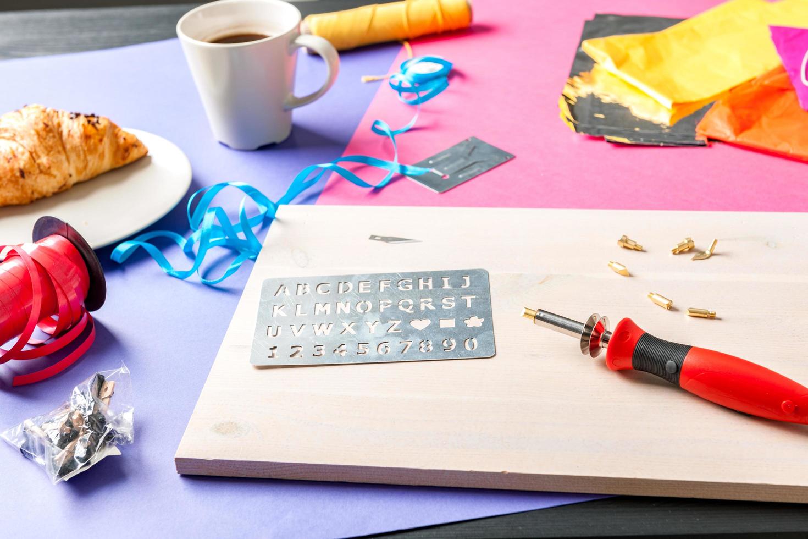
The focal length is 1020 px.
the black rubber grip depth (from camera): 451 mm
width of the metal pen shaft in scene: 7 mm
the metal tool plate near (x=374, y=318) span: 115 mm
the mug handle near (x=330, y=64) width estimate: 32 mm
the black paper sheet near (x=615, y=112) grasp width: 97 mm
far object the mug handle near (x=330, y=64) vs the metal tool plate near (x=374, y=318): The mug handle
